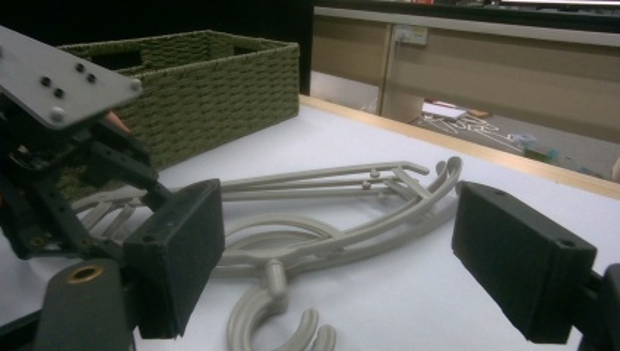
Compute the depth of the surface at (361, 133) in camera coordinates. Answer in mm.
505mm
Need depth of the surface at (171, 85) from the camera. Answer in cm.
37.6cm
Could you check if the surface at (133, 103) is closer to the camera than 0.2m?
no
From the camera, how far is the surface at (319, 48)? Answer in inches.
75.5in
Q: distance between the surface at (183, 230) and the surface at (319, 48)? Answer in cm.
200.5cm
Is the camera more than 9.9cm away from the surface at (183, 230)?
no
